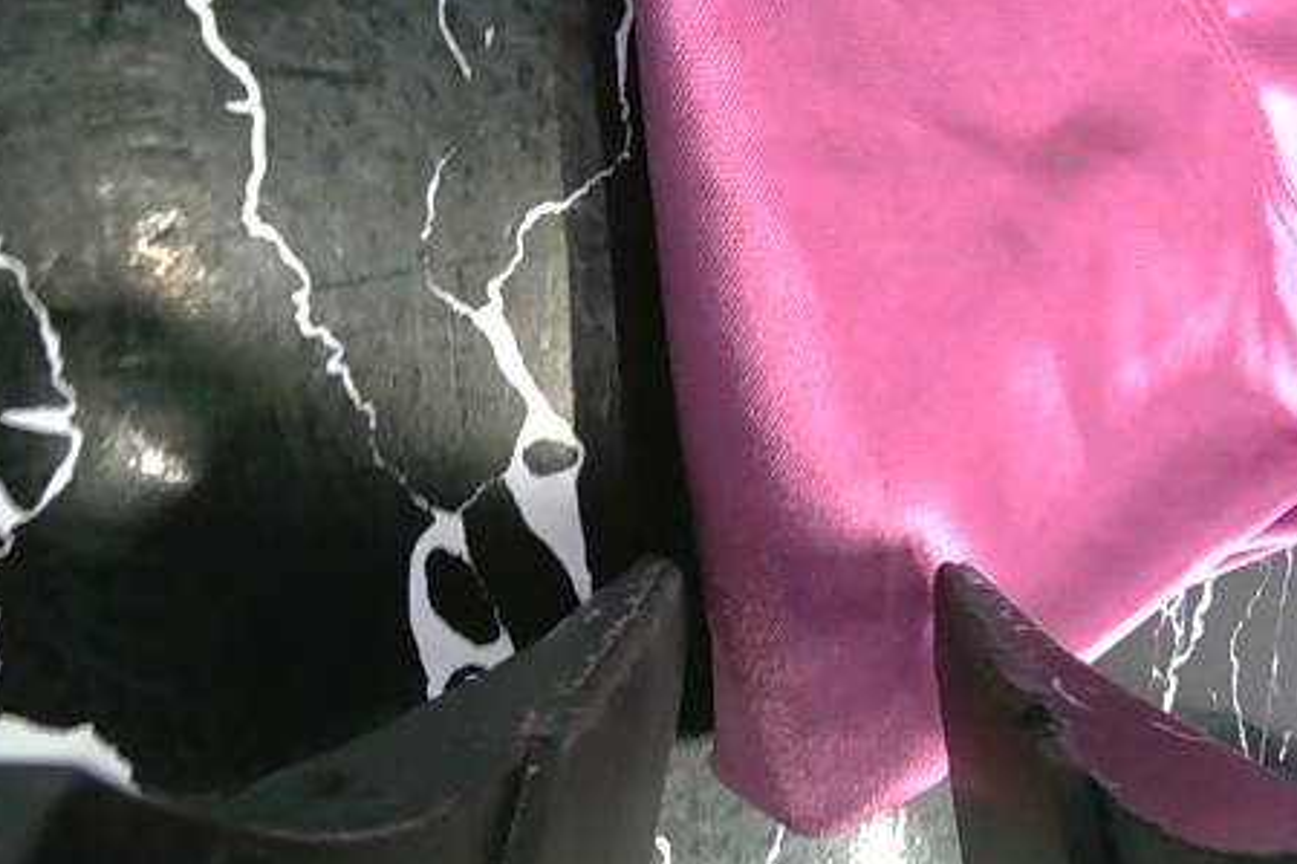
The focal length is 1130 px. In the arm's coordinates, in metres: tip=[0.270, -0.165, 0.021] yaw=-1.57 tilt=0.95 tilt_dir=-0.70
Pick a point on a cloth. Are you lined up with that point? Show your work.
Cloth: pixel (1047, 44)
Spot straight below the gripper: (798, 588)
Offset right in the picture ≈ 0.059 m
Offset up in the picture ≈ 0.077 m
Picture right, in the arm's axes = (cos(yaw), sin(yaw)) = (cos(-1.57), sin(-1.57)) = (0.001, -1.000)
Picture up, in the arm's axes = (-sin(yaw), cos(yaw)) = (1.000, 0.001)
Move = offset right × picture right + offset up × picture up = 0.059 × (0.001, -1.000) + 0.077 × (1.000, 0.001) = (0.077, -0.059) m
Target = tip + move = (0.270, -0.165) + (0.077, -0.059) = (0.347, -0.224) m
Distance to move = √(0.077² + (-0.059)²) = 0.097 m
Lined up (within 0.02 m)? 0.097 ≥ 0.02, so no
